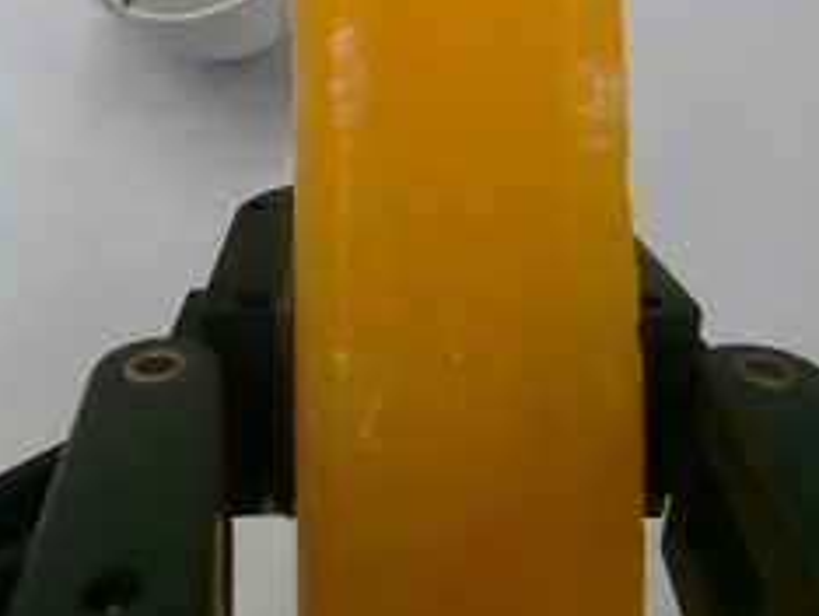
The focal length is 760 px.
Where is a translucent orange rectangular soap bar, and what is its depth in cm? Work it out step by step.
Location: (467, 313)
Opposite edges: (298, 271), (631, 266)
Span in the image = sqrt((631 - 298)^2 + (271 - 266)^2) = 333 px
Physical span: about 3.4 cm
Depth = focal length * physical span / span in the image = 760 * 3.4 / 333 = 7.8 cm
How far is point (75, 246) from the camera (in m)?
0.25
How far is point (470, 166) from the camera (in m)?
0.08
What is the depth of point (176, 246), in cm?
24.6
